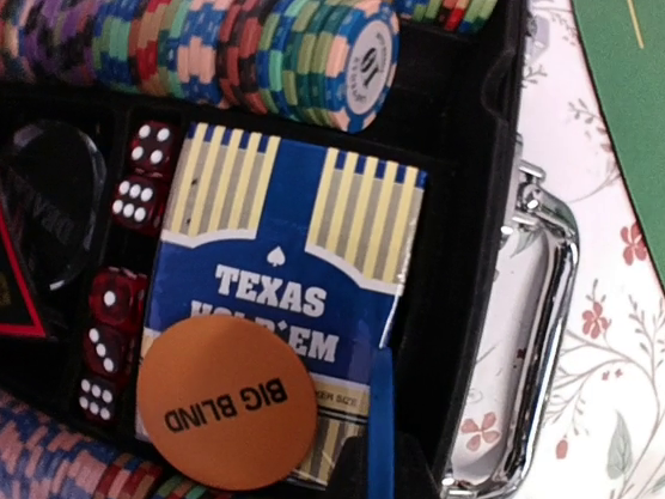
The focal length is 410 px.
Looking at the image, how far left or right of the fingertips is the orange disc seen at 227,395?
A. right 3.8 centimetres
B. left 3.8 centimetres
B.
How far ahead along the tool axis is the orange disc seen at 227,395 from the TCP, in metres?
0.005 metres
